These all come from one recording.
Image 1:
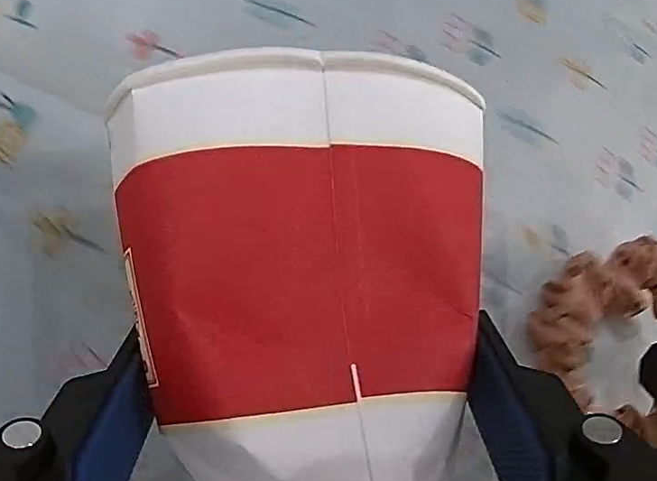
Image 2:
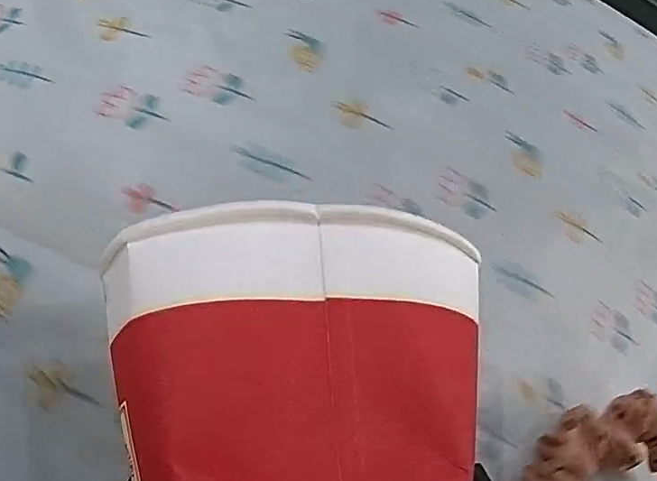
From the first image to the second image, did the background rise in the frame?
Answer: no
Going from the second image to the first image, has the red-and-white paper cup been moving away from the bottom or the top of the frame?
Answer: the bottom
